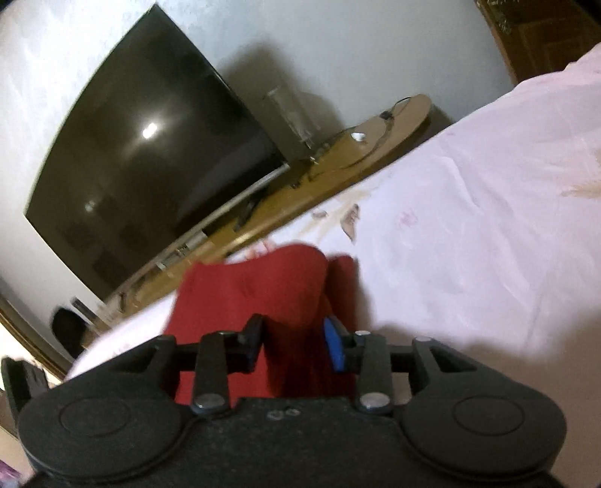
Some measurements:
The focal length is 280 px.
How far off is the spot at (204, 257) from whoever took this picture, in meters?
0.884 m.
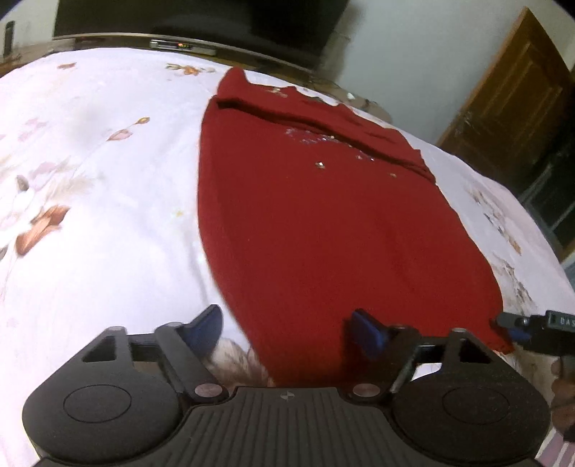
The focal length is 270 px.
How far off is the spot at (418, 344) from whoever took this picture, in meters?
0.088 m.
